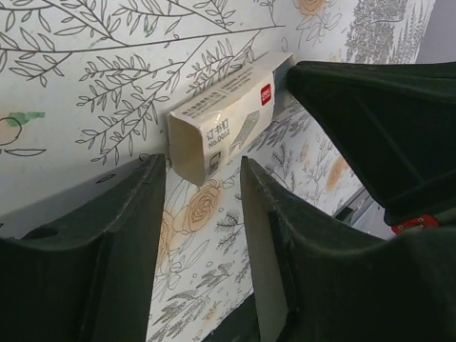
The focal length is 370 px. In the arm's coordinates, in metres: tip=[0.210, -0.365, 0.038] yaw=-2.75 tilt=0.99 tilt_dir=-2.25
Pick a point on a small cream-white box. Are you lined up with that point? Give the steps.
Small cream-white box: pixel (225, 117)
Where the gripper would land if lowered straight down: (202, 165)
Error right in the picture: about 0.011 m
Error up in the picture: about 0.018 m
Picture right, in the arm's axes = (cos(yaw), sin(yaw)) = (cos(-2.75), sin(-2.75)) = (-0.924, -0.382)
Picture up, in the arm's axes = (-sin(yaw), cos(yaw)) = (0.382, -0.924)
Move = error right * picture right + error up * picture up = 0.011 * (-0.924, -0.382) + 0.018 * (0.382, -0.924) = (-0.003, -0.021) m
Goal = tip + move = (0.210, -0.365) + (-0.003, -0.021) = (0.207, -0.386) m
Length of the move = sqrt((-0.003)^2 + (-0.021)^2) = 0.021 m
Lined up (within 0.02 m)? 0.021 >= 0.02, so no
